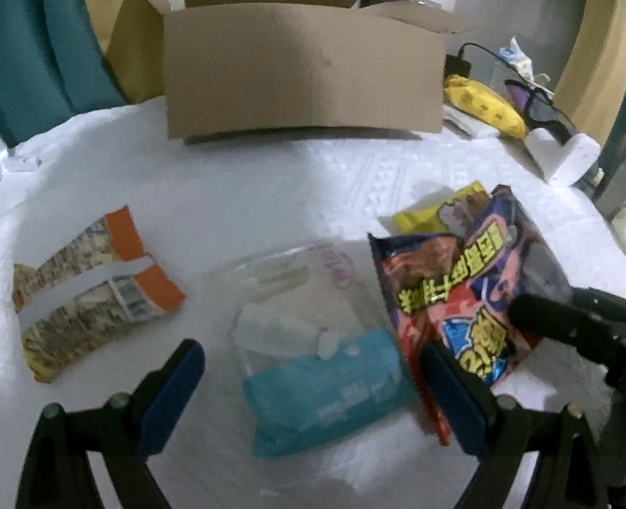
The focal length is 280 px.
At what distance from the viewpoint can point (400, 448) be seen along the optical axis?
103 mm

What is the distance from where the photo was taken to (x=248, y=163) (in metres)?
0.219

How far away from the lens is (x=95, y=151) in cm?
22.3

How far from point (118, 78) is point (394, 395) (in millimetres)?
481

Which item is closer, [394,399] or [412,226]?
[394,399]

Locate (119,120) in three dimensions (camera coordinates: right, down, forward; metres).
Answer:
(-0.256, -0.182, 0.269)

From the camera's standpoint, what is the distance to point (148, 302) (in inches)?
4.68

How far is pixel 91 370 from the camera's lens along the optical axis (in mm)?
102

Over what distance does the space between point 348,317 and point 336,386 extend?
5.0 cm

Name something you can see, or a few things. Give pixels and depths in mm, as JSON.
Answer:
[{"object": "open cardboard box", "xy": [303, 65], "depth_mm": 183}, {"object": "blue pack", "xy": [326, 387], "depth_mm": 96}]

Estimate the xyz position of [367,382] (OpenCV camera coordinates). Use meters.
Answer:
(0.021, 0.050, 0.099)

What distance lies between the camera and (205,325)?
0.428 feet

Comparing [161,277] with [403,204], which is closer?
[161,277]

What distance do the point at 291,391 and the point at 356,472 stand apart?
0.053m

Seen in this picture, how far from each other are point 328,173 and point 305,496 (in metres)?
0.218

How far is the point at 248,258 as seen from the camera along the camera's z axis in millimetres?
160

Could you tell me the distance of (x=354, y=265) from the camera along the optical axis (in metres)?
0.165
